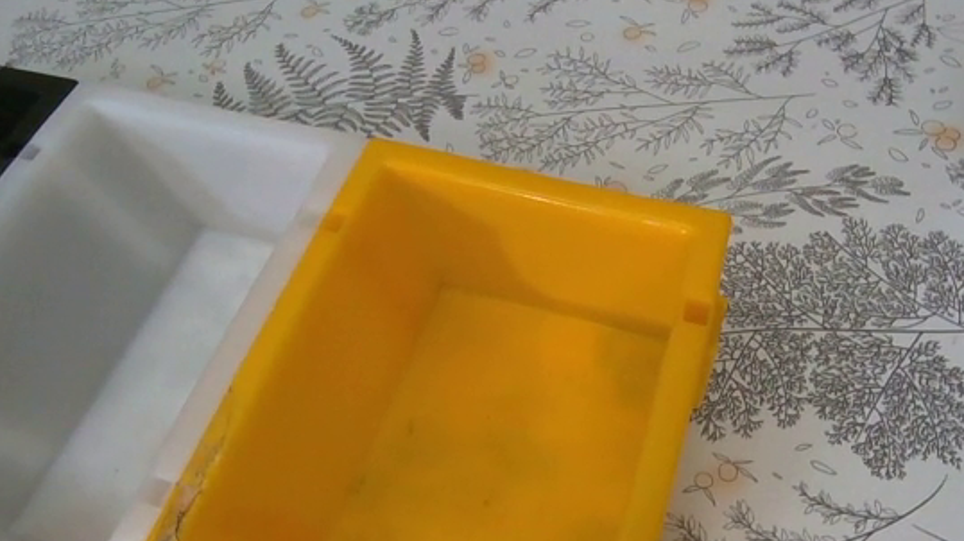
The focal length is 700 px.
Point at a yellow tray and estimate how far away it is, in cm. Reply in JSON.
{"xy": [441, 445], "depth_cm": 26.1}
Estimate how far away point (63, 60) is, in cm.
38.0
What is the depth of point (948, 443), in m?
0.245
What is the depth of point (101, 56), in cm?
37.9
